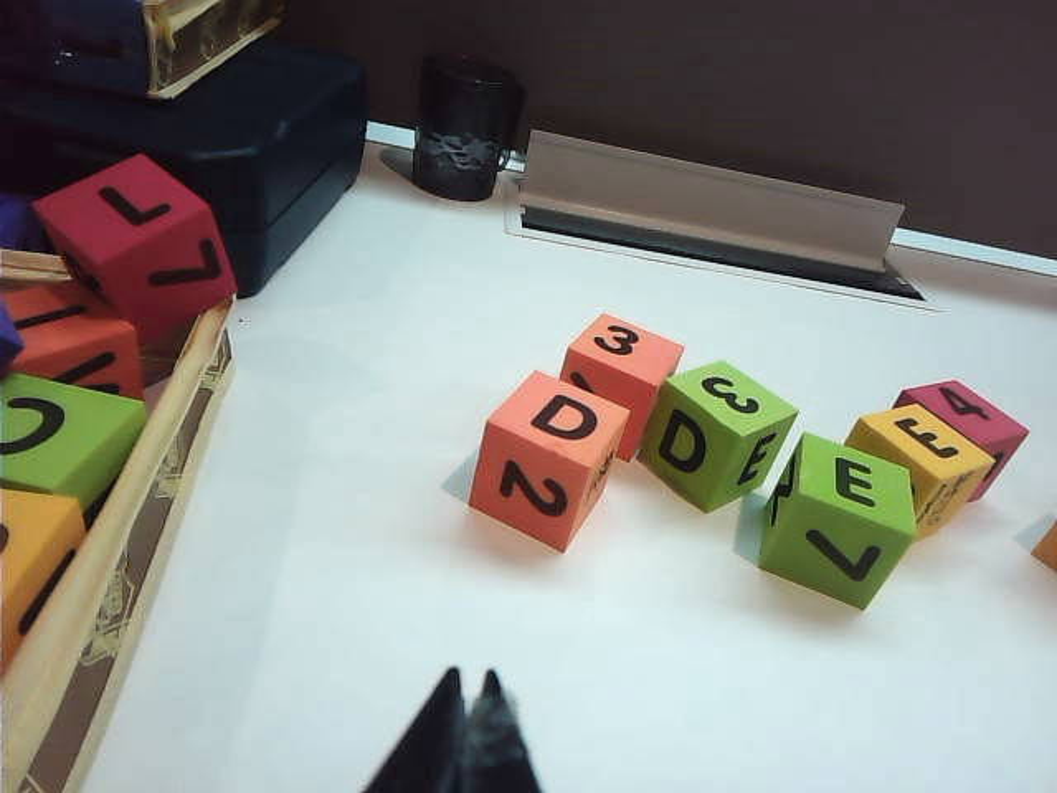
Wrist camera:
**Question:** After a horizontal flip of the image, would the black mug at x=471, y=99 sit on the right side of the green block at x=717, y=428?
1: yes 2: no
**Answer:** 1

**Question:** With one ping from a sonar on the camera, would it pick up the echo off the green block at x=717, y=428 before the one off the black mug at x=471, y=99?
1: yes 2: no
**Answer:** 1

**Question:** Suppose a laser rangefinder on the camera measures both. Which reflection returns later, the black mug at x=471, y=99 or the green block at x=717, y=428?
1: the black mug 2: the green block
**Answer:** 1

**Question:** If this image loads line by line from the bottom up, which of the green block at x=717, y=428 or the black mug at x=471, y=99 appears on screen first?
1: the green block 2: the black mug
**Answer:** 1

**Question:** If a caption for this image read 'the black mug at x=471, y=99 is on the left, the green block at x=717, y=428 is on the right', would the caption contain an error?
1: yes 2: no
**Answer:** 2

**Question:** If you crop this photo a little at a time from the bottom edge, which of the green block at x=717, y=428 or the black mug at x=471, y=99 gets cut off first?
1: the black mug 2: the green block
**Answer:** 2

